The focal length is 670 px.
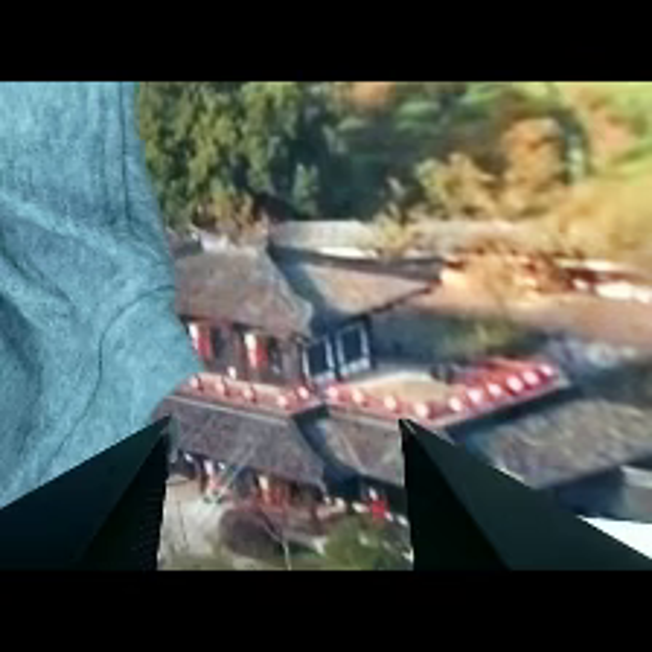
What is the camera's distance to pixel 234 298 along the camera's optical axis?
9.06 inches

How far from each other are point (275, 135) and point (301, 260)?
40mm

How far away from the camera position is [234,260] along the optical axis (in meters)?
0.23

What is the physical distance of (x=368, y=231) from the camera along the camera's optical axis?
0.21 m

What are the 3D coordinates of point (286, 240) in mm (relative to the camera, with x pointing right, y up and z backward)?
(1, 40, -218)

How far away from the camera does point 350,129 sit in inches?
7.98

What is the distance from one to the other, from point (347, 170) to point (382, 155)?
12 mm

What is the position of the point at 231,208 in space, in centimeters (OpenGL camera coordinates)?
(-1.7, 5.1, -22.2)

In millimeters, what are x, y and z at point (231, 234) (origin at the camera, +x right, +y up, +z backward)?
(-17, 43, -224)

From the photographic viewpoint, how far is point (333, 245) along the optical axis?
0.21 m

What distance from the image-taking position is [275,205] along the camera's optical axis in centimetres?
21.7

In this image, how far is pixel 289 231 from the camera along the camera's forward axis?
8.56 inches

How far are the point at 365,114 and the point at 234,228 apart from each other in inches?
2.19

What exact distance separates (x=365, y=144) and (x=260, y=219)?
41 mm

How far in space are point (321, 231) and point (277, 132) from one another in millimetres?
34

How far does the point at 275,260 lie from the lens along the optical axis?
222mm

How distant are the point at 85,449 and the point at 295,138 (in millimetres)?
148

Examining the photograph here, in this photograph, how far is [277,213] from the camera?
0.22 meters
